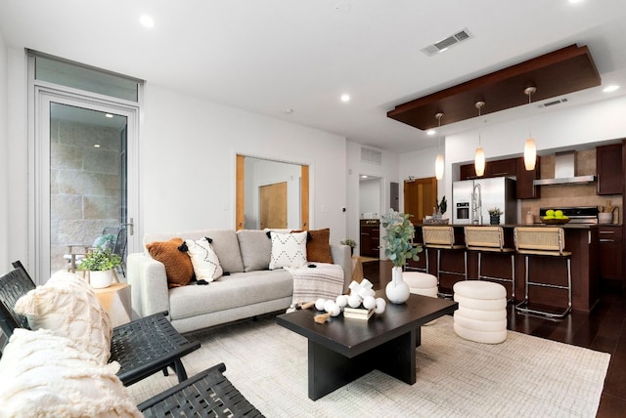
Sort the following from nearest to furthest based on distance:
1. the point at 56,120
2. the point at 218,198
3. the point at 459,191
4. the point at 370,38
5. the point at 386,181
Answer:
the point at 370,38 → the point at 56,120 → the point at 218,198 → the point at 459,191 → the point at 386,181

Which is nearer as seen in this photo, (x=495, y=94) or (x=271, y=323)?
(x=271, y=323)

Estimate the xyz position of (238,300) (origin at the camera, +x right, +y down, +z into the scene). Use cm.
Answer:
(-67, 82, 273)

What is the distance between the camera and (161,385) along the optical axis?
76.2 inches

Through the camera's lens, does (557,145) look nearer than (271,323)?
No

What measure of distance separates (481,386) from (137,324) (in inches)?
85.7

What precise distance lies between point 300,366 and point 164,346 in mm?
992

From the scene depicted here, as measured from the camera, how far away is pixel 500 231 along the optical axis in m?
3.80

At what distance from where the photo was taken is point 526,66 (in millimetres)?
3377

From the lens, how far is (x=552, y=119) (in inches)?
199

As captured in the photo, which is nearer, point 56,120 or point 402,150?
point 56,120

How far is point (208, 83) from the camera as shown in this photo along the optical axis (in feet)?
13.0

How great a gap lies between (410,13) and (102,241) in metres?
3.93

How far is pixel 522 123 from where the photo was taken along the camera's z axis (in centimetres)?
539

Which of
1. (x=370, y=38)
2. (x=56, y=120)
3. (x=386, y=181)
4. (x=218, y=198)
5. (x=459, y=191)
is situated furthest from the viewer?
(x=386, y=181)

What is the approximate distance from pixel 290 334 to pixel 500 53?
356 centimetres

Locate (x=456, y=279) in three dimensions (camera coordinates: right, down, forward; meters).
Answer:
(2.07, 1.02, 4.38)

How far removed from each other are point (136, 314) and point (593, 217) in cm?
663

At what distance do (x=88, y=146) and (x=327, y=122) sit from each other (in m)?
3.63

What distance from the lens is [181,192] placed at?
428cm

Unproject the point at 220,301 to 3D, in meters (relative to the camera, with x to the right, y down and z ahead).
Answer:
(-0.80, 0.80, 2.63)

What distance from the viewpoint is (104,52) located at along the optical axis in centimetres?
320

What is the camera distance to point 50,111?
343cm
